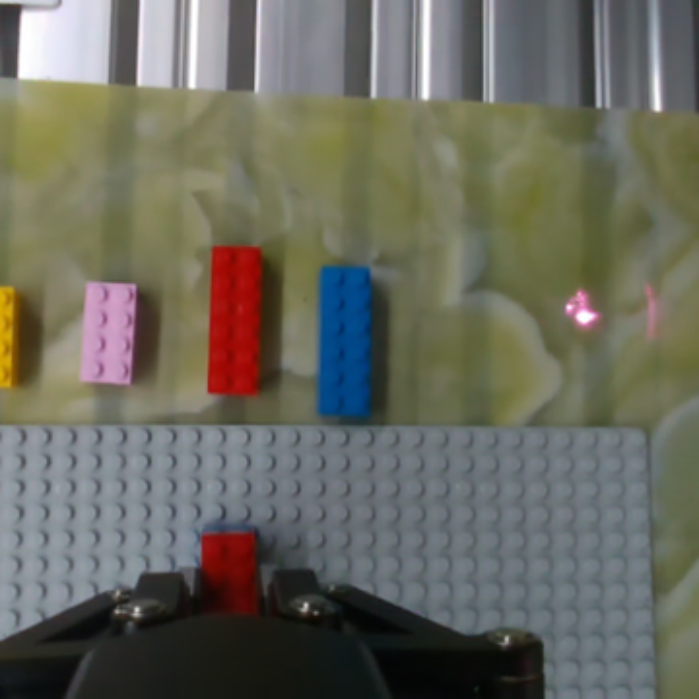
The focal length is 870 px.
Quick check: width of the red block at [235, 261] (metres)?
0.015 metres
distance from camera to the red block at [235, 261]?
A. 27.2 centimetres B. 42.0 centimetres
A
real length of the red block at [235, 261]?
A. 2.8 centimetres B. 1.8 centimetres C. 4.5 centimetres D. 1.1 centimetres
C
